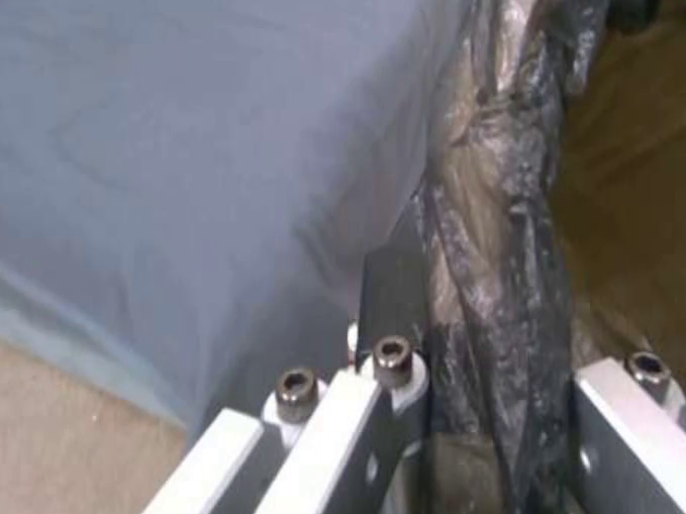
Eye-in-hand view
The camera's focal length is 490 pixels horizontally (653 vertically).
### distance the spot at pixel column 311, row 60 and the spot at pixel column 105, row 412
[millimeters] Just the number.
418

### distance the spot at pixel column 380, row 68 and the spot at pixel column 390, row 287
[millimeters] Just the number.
390

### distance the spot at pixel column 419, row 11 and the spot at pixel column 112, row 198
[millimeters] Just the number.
351

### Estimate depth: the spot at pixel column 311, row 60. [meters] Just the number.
0.477

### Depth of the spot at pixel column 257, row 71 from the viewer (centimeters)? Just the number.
46.9

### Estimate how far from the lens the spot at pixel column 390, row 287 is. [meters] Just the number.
0.116

